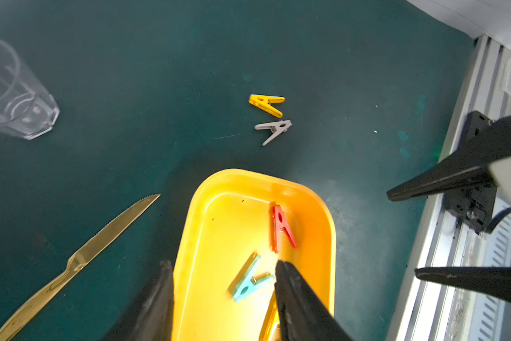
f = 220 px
Which of the two, the light blue clothespin at column 246, row 287 or the grey plastic clothespin at column 279, row 127, is farther from the gripper's fingertips right now? The grey plastic clothespin.
Can you tell if your hand is to the left of the red clothespin at column 281, row 226? True or false? True.
Measured from the camera's view, what's the offset of the shallow yellow plastic storage box at column 227, row 231 from the red clothespin at column 281, row 226 in left/right, up/down and forward/back? Roughly is fine. Left: 3 in, down: 0 in and back: 0 in.
